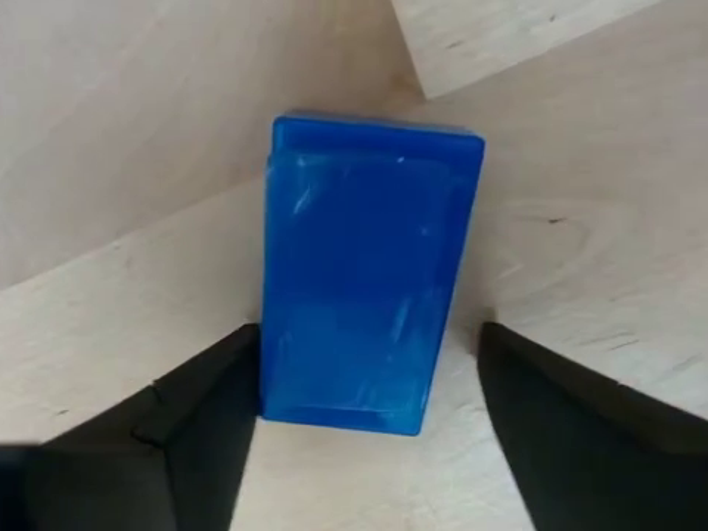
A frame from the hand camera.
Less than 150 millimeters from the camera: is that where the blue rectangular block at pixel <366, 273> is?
Yes.
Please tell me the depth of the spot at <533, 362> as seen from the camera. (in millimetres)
85 millimeters.
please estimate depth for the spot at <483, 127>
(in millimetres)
86 millimeters.
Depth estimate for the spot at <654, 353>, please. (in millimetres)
105 millimeters.
